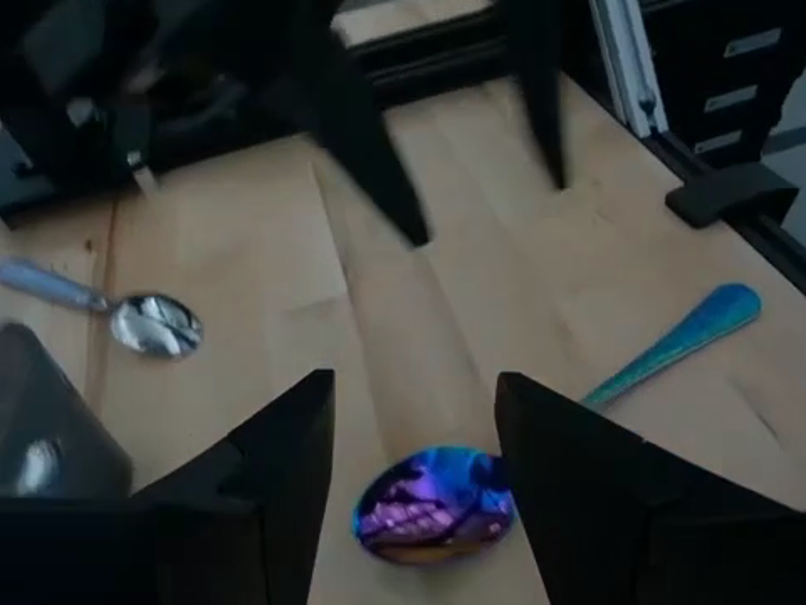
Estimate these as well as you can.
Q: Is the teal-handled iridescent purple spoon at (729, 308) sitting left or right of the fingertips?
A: I'd say right.
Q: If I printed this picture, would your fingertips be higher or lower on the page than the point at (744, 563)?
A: The fingertips are higher in the picture.
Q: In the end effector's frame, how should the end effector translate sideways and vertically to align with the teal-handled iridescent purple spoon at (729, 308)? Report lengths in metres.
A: You'd move 0.146 m to the right and 0.027 m down.
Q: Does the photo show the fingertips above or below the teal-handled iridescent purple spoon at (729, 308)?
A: The fingertips appear below the teal-handled iridescent purple spoon at (729, 308) in the photo.
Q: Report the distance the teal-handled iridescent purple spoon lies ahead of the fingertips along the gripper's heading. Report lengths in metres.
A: Roughly 0.129 m ahead of the tips.
